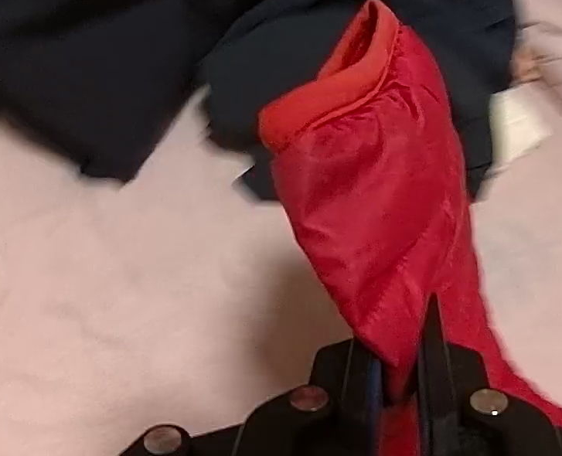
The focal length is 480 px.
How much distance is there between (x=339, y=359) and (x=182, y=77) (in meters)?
0.320

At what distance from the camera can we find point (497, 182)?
0.434 m

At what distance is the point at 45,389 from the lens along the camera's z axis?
0.752ft

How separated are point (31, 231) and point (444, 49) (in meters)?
0.356

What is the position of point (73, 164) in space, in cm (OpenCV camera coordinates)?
(-16.0, -4.3, 33.3)

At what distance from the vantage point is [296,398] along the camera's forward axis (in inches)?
3.17

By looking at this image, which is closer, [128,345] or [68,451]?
[68,451]

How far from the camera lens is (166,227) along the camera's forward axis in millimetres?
320

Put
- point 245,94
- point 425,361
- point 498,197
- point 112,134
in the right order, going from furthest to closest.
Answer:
point 498,197 > point 245,94 > point 112,134 > point 425,361

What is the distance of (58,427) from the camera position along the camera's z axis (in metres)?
0.219

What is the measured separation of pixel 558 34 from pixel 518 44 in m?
0.072

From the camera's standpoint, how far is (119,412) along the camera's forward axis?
233 millimetres

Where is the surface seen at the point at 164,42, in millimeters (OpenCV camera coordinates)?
(-93, -133, 328)

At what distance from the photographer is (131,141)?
32.9cm

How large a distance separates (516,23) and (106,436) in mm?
661

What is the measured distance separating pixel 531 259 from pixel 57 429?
1.249ft

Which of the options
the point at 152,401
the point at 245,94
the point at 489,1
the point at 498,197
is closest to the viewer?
the point at 152,401

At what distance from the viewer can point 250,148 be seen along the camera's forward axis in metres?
0.376

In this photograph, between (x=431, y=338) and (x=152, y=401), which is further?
(x=152, y=401)

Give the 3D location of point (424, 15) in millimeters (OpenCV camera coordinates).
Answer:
(126, -198, 393)

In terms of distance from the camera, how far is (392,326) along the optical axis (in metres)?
0.093

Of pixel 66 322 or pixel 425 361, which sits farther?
pixel 66 322

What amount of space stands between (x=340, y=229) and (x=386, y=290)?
1.6 centimetres
